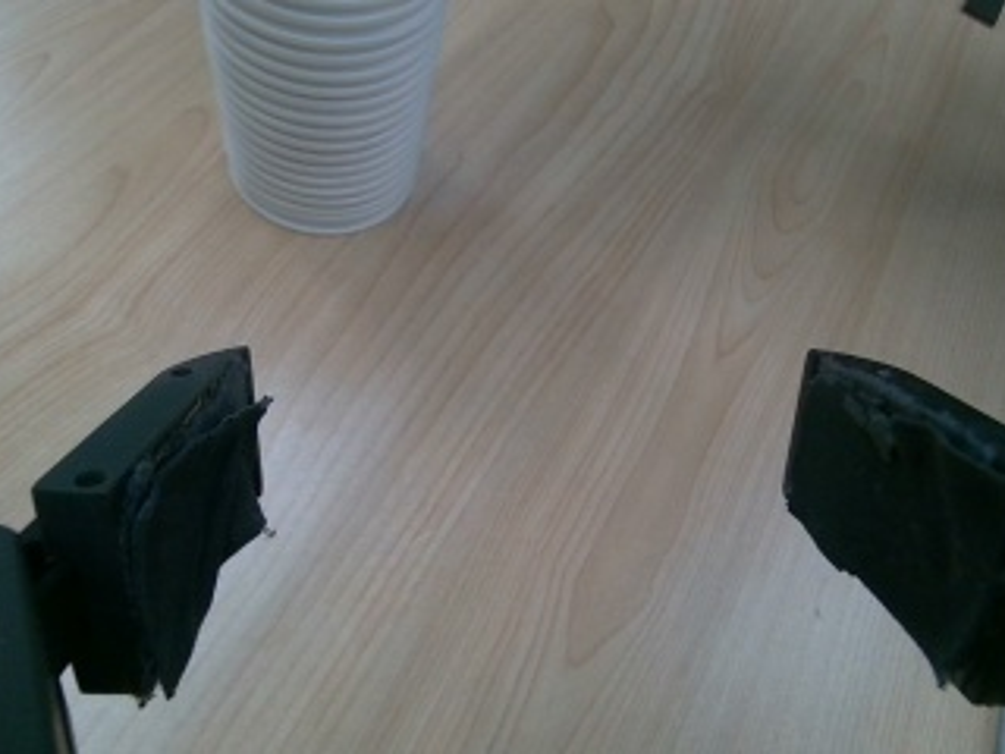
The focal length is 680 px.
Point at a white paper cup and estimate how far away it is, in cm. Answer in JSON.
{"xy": [325, 64], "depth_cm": 18.6}
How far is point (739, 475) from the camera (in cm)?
23.6
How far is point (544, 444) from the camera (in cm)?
22.9
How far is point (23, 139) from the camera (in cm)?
24.8
